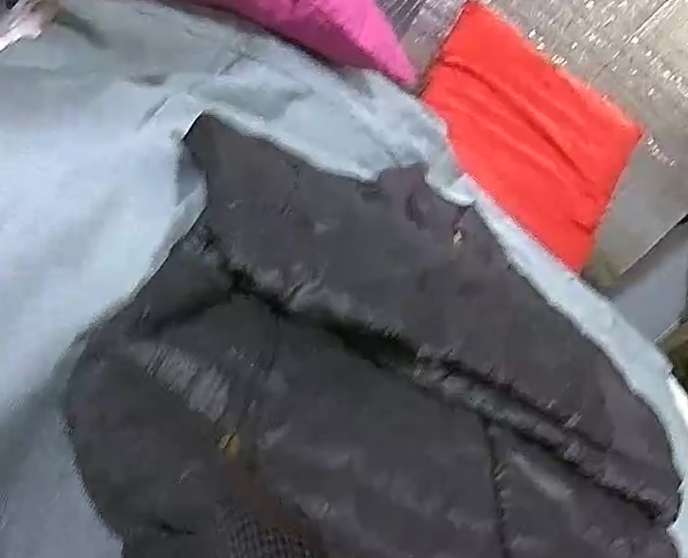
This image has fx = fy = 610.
Tell me how far into the scene the dark quilted jacket at column 374, row 418 sits, measured from the camera.
(A) 33.9cm
(B) 19.6cm
Answer: (A)
Find the depth of point column 573, row 299.
(A) 79.3cm
(B) 284.2cm
(C) 150.1cm
(D) 538.0cm
Answer: (A)
Out of point column 687, row 194 and point column 216, row 253, which is closer in?
(A) point column 216, row 253
(B) point column 687, row 194
Answer: (A)
Check the photo: how much farther is point column 480, row 195 than point column 504, row 474?
(A) 79.9cm
(B) 142.3cm
(C) 44.8cm
(D) 25.1cm
Answer: (C)
